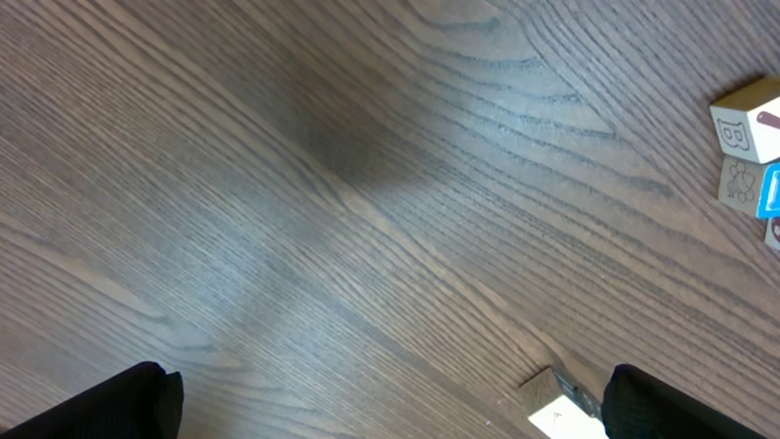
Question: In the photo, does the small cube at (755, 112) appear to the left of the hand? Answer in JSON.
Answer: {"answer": false}

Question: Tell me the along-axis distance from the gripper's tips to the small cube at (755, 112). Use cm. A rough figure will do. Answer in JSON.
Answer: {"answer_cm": 14}

